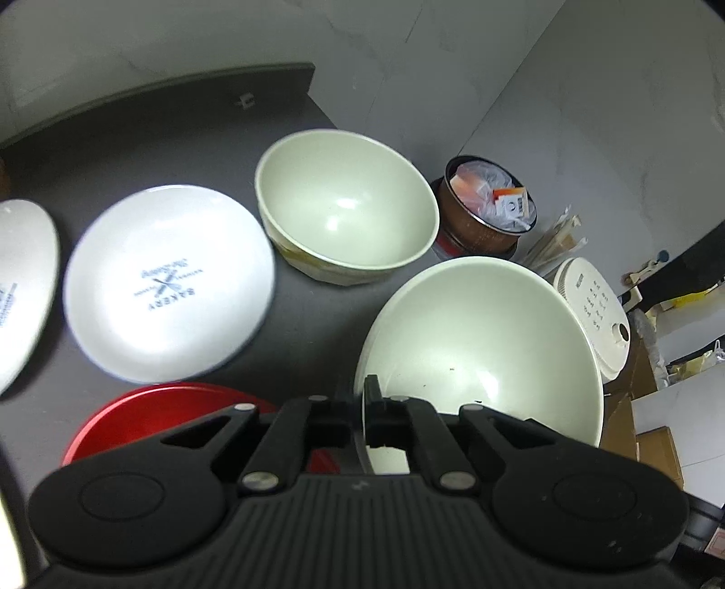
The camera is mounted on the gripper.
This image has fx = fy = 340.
Is the gap between the camera and the large cream bowl at pixel column 480, row 344 smaller than 300 millimeters? yes
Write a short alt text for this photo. A black gripper hovers over a dark surface holding white plates, pale bowls and a red bowl.
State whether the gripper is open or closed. Open, with its fingers apart.
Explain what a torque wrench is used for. A torque wrench is used to tighten nuts and bolts to a specific, controlled amount of torque.
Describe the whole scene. A black gripper reaches over a dark surface set with round white plates, cream-coloured bowls and a red bowl. Behind them is a pale marbled surface, with a brown container holding something wrapped in plastic and a few other small items off to the right.
Distance of the white plate at pixel column 168, row 286 from the lens? 235 millimeters
In the actual world, pixel column 222, row 56 is how far from pixel column 562, row 210? 759 millimeters
